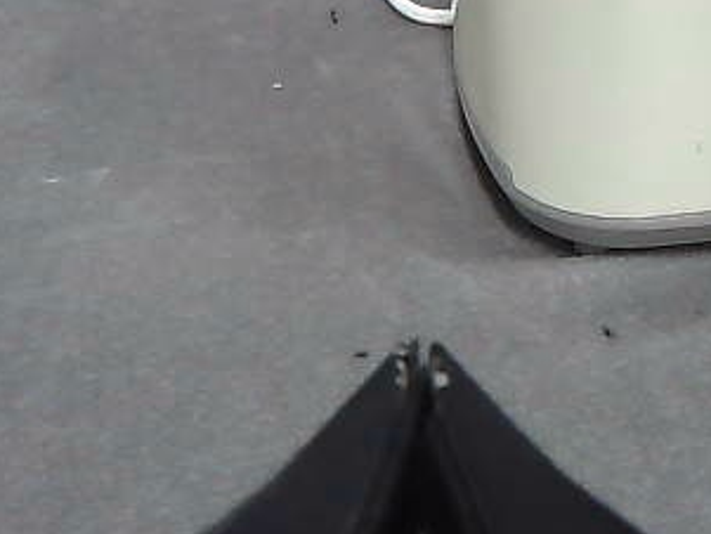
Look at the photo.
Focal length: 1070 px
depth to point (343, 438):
0.11 m
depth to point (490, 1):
0.32 m
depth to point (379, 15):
0.52 m
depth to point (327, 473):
0.10 m
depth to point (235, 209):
0.39 m
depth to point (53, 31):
0.54 m
